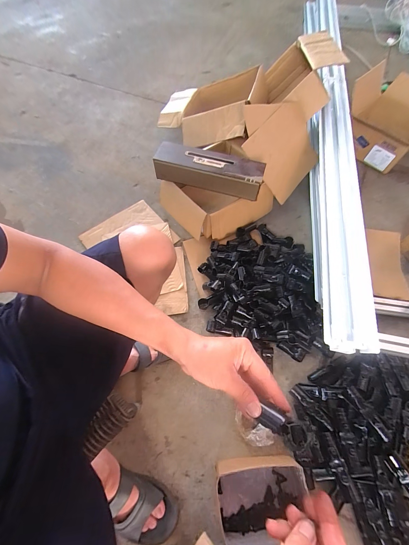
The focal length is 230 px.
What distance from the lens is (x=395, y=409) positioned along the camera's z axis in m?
0.628

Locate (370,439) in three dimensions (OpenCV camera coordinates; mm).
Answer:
(424, 425, 589)

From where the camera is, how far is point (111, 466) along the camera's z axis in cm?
52.5

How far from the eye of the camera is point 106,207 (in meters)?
1.013

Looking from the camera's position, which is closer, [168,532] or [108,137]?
[168,532]

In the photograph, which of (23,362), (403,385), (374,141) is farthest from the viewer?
(374,141)

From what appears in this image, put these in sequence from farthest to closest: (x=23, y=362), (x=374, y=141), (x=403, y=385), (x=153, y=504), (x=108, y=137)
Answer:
(x=108, y=137), (x=374, y=141), (x=403, y=385), (x=153, y=504), (x=23, y=362)

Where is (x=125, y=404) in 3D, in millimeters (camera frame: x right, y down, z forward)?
(-168, 281, 490)

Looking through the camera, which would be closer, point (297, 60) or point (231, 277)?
point (231, 277)

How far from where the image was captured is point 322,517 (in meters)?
0.250

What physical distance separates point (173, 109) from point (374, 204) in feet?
3.921

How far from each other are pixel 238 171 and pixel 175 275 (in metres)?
0.422

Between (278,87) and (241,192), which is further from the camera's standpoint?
(278,87)

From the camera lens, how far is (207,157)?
2.651ft

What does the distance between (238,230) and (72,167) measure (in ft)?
3.032

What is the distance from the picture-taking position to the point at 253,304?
0.724 metres

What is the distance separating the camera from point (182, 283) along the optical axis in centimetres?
82.6

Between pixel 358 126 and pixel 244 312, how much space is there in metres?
1.096

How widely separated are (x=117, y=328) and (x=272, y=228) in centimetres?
78.9

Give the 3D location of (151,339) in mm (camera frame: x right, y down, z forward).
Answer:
(-77, 96, 332)

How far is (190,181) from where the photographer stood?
837 mm

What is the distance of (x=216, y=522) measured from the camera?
1.780ft

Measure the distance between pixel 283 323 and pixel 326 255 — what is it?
0.253 metres
